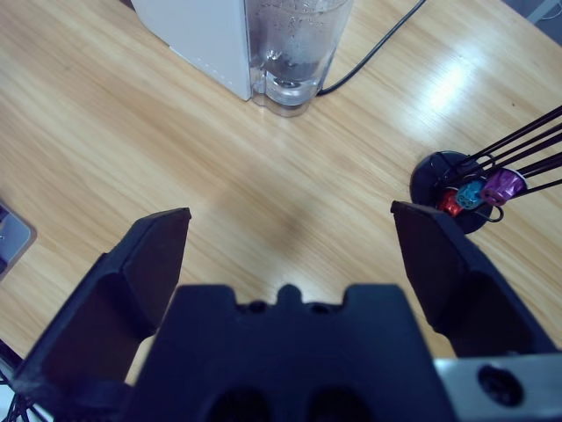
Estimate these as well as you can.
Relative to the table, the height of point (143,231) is 8.6 inches.
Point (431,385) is 10.4 inches above the table.
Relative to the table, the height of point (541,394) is 10.5 inches.
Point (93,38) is 0.0 inches above the table.
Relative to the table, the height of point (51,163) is 0.0 inches.
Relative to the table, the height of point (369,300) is 10.0 inches.
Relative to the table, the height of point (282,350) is 10.2 inches.
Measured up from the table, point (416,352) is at 10.3 inches.
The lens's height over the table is 12.1 inches.
